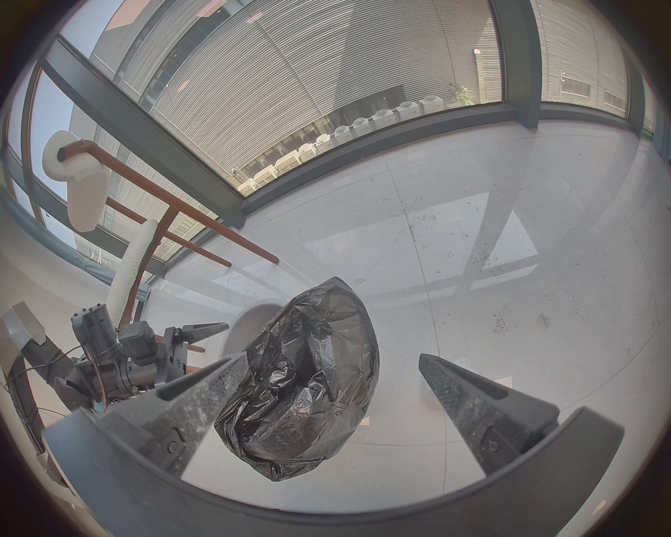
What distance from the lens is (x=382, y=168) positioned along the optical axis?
60.1cm

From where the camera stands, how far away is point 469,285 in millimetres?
336

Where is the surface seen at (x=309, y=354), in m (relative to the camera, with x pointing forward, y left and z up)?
(0.190, 0.025, -0.095)

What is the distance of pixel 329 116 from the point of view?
1.905 feet

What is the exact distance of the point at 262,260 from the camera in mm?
703

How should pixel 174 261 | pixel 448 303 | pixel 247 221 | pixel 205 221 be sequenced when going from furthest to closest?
pixel 174 261 > pixel 247 221 > pixel 205 221 > pixel 448 303

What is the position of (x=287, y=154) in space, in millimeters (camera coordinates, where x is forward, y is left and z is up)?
(726, 201, 524)

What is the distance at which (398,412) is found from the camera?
0.304m

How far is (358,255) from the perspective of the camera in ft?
1.647

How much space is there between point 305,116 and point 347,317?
770 millimetres

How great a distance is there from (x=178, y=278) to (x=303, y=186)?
4.168 ft

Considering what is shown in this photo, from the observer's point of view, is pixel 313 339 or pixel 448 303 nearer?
pixel 313 339

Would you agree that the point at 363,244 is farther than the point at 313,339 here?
Yes

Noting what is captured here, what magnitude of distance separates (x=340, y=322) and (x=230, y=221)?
93.3 cm

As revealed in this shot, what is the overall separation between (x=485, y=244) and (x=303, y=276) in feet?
1.681

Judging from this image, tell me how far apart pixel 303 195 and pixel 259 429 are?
30.67 inches

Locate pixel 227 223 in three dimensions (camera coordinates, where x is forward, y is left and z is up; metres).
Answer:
(0.966, 0.620, 0.272)

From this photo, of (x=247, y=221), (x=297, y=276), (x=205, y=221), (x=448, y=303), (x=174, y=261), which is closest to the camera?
(x=448, y=303)

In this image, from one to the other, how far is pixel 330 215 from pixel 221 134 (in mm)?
625

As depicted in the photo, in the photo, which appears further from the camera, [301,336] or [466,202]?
[466,202]

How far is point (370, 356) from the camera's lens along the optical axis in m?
0.178

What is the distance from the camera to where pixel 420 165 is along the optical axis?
52.3 cm

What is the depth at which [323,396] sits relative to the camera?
0.159 m
